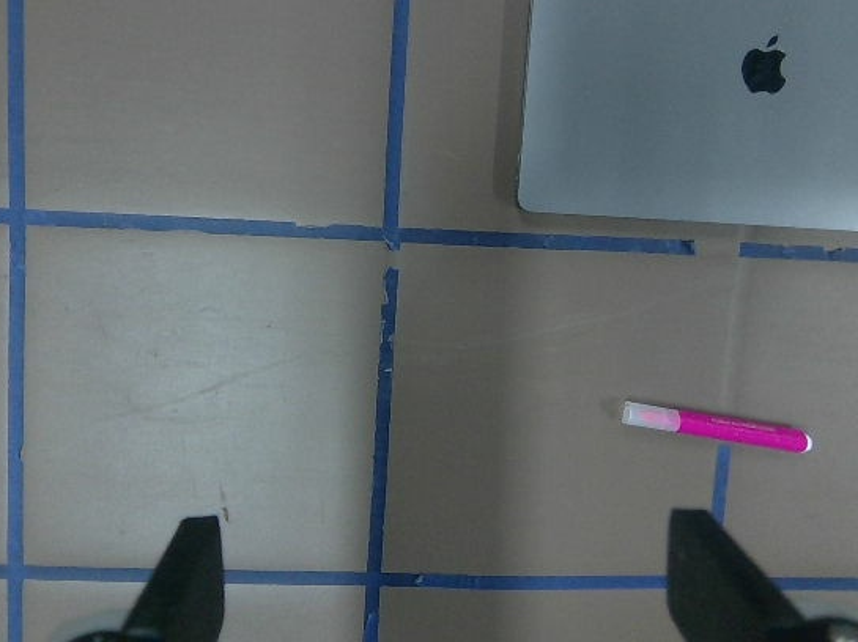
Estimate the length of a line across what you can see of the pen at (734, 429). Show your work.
True size ≈ 13.6 cm
Endpoints: (623, 410), (812, 444)
Size in pixels = √((812 − 623)² + (444 − 410)²) = 192 px
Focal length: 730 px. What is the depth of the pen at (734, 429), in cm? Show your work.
Distance from the camera = focal length × true size / size in pixels = 730 × 13.6 / 192 = 51.7 cm
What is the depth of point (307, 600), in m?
0.50
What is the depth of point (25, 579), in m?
0.49
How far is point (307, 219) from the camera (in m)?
0.47
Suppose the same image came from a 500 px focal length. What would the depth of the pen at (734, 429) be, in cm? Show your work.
Distance from the camera = focal length × true size / size in pixels = 500 × 13.6 / 192 = 35.4 cm
